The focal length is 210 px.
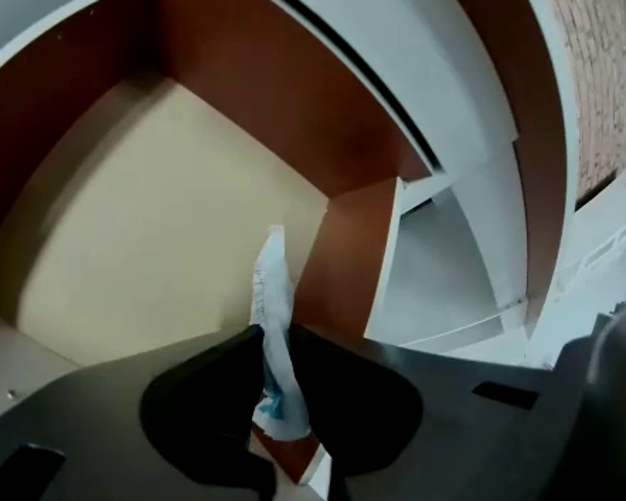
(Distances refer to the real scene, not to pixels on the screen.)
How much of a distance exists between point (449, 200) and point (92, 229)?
37.1 centimetres

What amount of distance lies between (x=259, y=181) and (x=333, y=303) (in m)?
0.155

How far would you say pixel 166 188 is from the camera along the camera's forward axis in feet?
0.557

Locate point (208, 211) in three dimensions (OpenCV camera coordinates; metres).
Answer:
(-0.106, -0.039, 0.198)

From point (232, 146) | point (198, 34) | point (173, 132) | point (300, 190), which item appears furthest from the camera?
point (300, 190)

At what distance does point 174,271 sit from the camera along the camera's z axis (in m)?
0.174

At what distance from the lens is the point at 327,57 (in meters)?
0.123

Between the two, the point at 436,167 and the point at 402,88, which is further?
the point at 436,167

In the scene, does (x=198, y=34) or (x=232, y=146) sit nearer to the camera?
(x=198, y=34)

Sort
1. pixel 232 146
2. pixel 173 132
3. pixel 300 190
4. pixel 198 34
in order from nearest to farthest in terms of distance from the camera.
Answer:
pixel 198 34
pixel 173 132
pixel 232 146
pixel 300 190

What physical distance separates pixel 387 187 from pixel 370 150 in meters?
0.043

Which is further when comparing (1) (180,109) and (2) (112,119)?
(1) (180,109)

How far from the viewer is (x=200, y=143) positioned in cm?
19.1

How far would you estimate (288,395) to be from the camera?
0.337 ft

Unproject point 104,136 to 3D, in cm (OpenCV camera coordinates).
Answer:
(-19.2, -10.3, 12.4)

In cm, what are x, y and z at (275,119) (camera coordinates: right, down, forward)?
(-3.6, -13.6, 19.4)

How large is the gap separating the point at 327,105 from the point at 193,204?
16.1cm

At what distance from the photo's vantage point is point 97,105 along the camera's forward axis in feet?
0.372

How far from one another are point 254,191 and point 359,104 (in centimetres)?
14.1

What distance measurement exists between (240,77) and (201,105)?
70 millimetres

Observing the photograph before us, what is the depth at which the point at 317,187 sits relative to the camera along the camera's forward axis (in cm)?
27.6

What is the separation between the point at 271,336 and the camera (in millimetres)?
105

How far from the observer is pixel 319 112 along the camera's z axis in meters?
0.174
